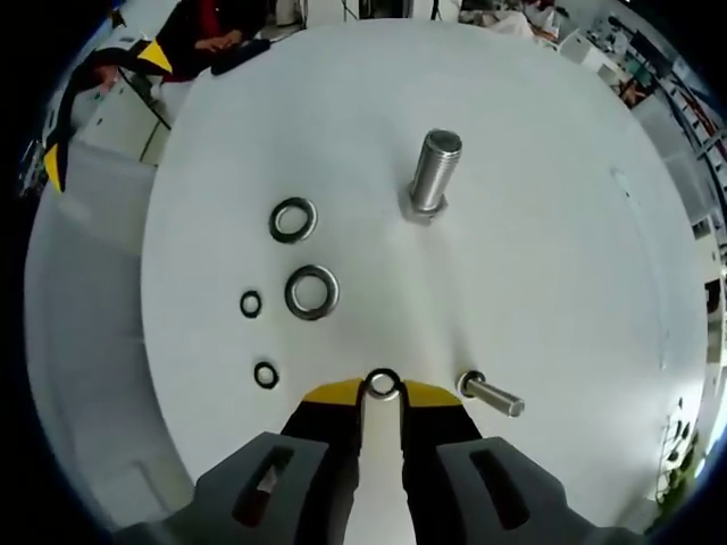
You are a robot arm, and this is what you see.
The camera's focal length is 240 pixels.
Measure the straight-line distance from pixel 435,382 to pixel 284,250. I need it in inches. Answer in a sentence.
Answer:
As the crow flies, pixel 435,382 to pixel 284,250 is 5.1 inches.
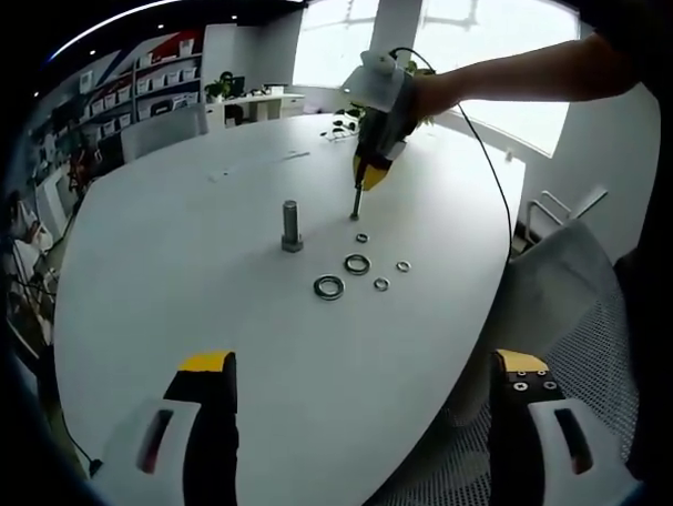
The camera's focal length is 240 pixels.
Measure the straight-line distance from pixel 199,144 to pixel 357,425. I need it in inches. Answer in a sentence.
Answer:
As the crow flies, pixel 199,144 to pixel 357,425 is 37.8 inches.
